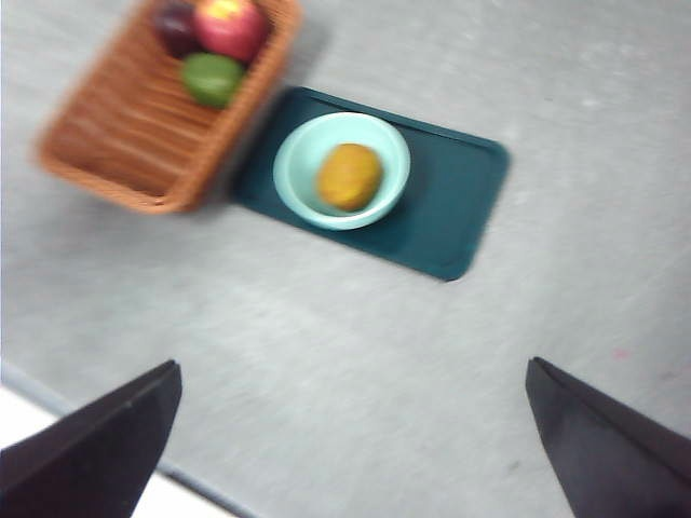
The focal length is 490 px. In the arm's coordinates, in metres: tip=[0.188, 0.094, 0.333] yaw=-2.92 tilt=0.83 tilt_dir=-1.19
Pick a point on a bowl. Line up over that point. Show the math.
Bowl: at (300, 171)
Going straight down, the gripper lands at: (415, 454)
Error right in the picture ≈ -0.098 m
Error up in the picture ≈ 0.257 m
Picture right, in the arm's axes = (cos(yaw), sin(yaw)) = (cos(-2.92), sin(-2.92)) = (-0.976, -0.220)
Picture up, in the arm's axes = (-sin(yaw), cos(yaw)) = (0.220, -0.976)
Move = error right × picture right + error up × picture up = -0.098 × (-0.976, -0.220) + 0.257 × (0.220, -0.976) = (0.152, -0.229) m
Target = tip + move = (0.188, 0.094) + (0.152, -0.229) = (0.340, -0.135) m
Distance to move = √(0.152² + (-0.229)²) = 0.275 m
Lined up to begin with (within 0.02 m)? 0.275 ≥ 0.02, so no
